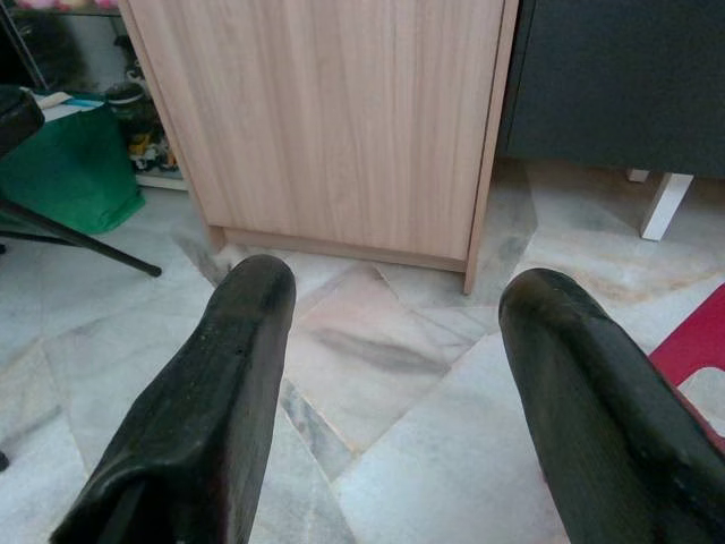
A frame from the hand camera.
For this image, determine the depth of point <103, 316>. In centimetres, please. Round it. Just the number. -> 91
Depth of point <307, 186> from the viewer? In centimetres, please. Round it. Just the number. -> 83
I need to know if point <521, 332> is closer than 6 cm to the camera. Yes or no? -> No
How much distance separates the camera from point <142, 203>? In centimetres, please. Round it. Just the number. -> 119
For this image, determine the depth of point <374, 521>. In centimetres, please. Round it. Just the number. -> 62
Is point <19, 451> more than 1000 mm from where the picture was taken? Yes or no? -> No
